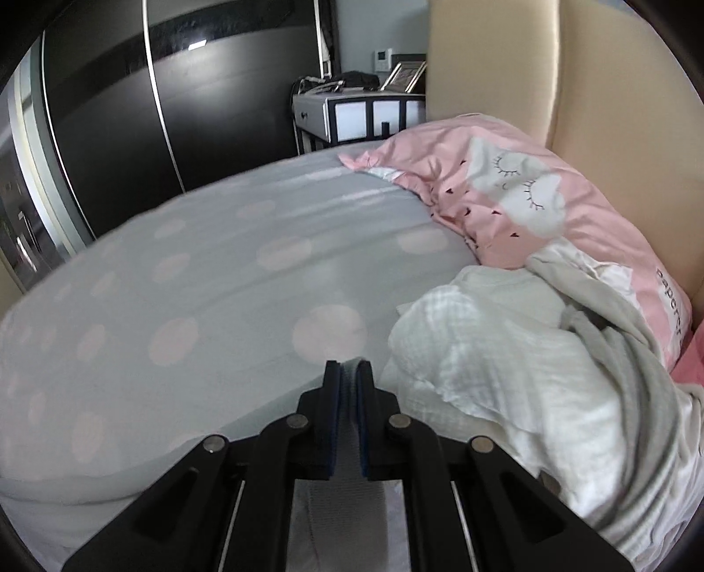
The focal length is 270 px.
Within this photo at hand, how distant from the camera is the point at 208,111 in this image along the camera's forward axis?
988mm

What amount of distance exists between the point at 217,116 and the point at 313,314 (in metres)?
1.36

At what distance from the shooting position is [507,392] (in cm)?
10.6

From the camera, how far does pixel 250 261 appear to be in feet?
1.08

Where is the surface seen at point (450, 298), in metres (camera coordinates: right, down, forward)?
(0.061, 0.000, 0.154)

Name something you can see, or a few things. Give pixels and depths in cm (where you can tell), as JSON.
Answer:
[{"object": "pink pillow", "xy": [528, 206], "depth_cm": 30.3}, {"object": "beige headboard", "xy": [615, 109]}, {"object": "dark wardrobe", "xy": [175, 96], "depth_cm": 84.9}, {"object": "nightstand", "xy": [352, 114], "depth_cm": 68.7}]

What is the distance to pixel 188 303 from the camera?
288 mm

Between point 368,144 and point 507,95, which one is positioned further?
point 368,144

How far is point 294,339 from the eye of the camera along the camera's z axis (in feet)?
0.82

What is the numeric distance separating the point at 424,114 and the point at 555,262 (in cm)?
81.2

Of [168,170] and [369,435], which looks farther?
[168,170]

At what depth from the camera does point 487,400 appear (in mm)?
111

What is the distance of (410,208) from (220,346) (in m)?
0.33

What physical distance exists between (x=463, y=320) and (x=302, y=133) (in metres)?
1.21

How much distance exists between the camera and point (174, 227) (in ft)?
1.39

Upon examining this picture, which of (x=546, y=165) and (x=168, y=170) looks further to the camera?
(x=168, y=170)

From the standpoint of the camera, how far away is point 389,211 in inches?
15.40

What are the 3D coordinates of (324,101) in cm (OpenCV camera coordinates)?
(-7.4, -58.1, 64.8)
